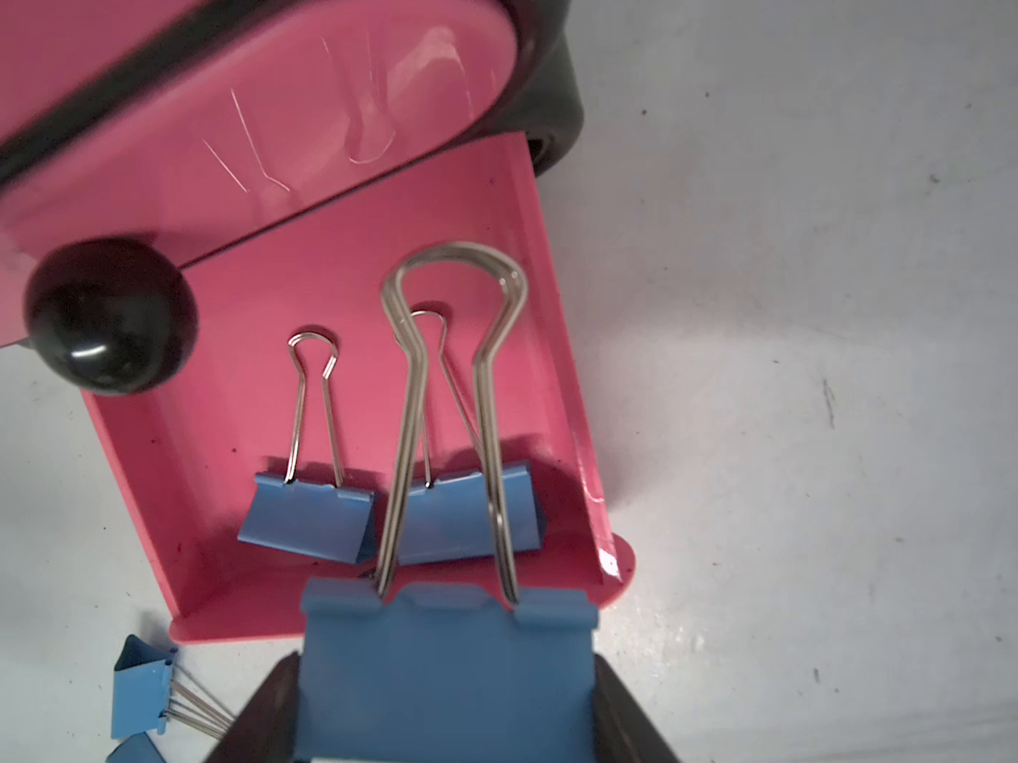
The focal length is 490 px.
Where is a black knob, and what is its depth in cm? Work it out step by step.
Position in the image: (109, 299)
Endpoints: (111, 239), (111, 394)
Size in the image = 394 - 239 = 155 px
True size ≈ 2.7 cm
Depth = focal length × true size / size in the image = 490 × 2.7 / 155 = 8.5 cm
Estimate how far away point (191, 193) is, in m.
0.085
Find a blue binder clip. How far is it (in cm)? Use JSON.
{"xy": [308, 519], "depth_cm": 18.1}
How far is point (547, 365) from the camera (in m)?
0.157
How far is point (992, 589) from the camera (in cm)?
14.0
